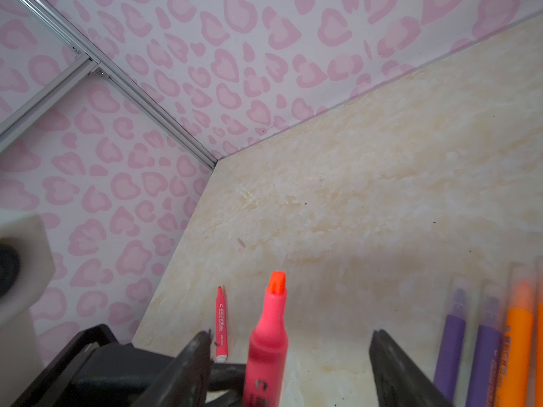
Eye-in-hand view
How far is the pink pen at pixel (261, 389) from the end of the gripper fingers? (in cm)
1.8 cm away.
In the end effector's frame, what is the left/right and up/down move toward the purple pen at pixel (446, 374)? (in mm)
You'd move 135 mm to the right and 118 mm down.
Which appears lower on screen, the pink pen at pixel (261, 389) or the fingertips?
In the frame, the pink pen at pixel (261, 389) appears lower than the fingertips.
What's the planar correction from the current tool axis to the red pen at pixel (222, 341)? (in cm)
The sideways and vertical offset from the gripper's axis to the red pen at pixel (222, 341) is 10.1 cm to the left and 24.7 cm down.
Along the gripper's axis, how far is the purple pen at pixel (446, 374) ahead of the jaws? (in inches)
Around 2.2 in forward.
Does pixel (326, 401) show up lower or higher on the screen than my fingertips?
In the image, pixel (326, 401) appears lower than the fingertips.
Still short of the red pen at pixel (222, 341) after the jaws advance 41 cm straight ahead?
No.
